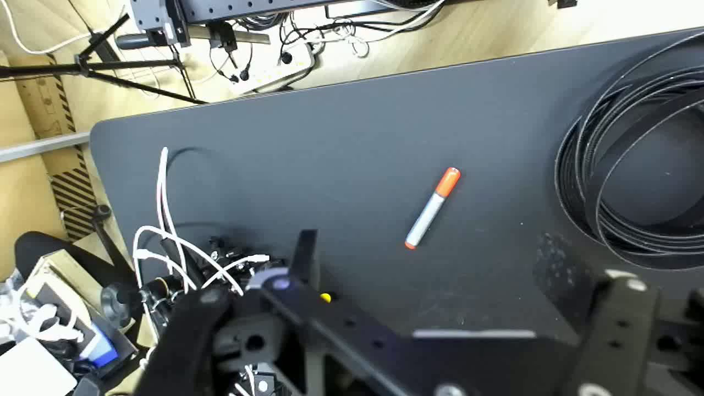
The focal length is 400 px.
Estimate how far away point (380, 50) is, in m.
1.23
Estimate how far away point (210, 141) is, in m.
0.62
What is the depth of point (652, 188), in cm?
46.6
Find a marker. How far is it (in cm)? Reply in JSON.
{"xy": [446, 185], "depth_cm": 52.4}
